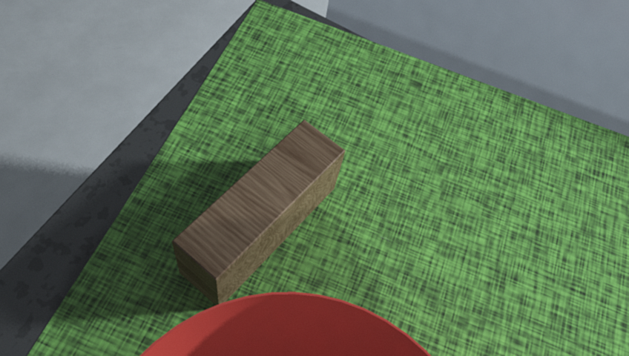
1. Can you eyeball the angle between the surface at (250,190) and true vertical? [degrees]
90°
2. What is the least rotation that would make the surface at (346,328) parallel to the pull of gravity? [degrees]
8°
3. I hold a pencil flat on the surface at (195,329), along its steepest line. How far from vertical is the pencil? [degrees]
7°
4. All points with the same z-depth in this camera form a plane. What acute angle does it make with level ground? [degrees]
30°
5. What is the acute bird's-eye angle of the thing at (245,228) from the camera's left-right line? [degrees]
50°
